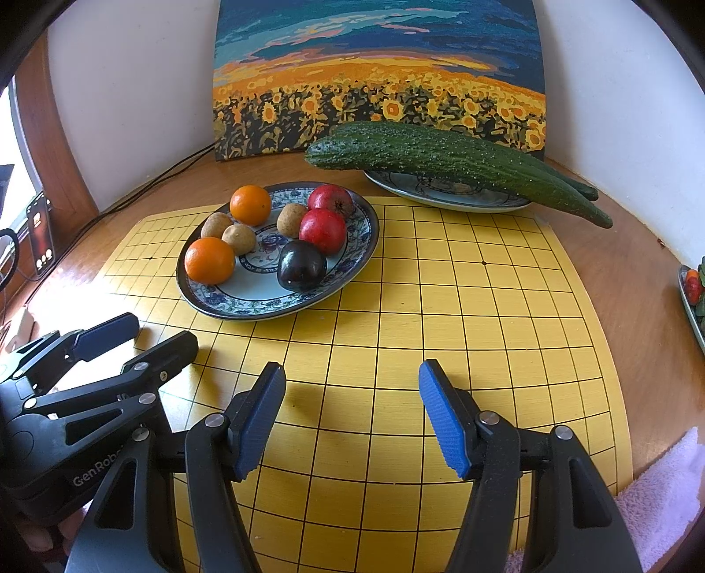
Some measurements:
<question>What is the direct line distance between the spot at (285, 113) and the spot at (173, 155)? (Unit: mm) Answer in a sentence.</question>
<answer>Taking depth into account, the spot at (285, 113) and the spot at (173, 155) are 258 millimeters apart.</answer>
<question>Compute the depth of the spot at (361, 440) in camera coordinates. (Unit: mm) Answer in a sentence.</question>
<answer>The depth of the spot at (361, 440) is 106 millimeters.</answer>
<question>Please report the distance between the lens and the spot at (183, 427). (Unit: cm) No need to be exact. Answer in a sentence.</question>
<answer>Measured from the camera, the spot at (183, 427) is 11 centimeters away.</answer>
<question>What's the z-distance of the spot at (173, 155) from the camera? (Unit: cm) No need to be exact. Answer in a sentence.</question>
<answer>From where the picture was taken, the spot at (173, 155) is about 38 centimeters away.</answer>
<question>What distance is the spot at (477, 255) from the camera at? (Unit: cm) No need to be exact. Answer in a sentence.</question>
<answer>The distance between the lens and the spot at (477, 255) is 17 centimeters.</answer>
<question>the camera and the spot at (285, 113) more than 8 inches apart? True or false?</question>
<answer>true</answer>
